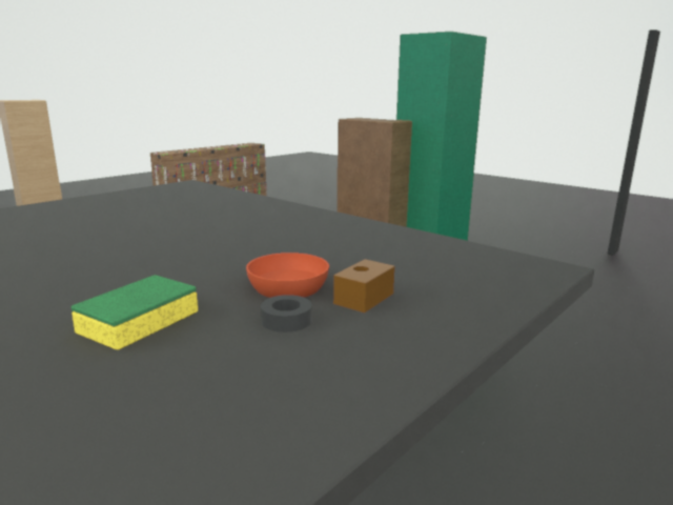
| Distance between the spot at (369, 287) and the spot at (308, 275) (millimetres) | 123 millimeters |
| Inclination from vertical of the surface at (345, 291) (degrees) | 0 deg |
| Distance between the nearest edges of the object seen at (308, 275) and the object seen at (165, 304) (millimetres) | 73 millimeters |
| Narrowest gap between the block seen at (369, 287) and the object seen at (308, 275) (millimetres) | 27 millimeters |
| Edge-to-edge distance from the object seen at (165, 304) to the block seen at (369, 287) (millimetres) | 158 millimeters |
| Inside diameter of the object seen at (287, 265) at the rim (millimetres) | 101 millimeters |
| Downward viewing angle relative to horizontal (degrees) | 18 deg |
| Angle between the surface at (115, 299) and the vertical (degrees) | 90 deg |
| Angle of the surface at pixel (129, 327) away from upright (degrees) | 2 deg |
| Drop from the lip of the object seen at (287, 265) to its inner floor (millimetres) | 21 millimeters |
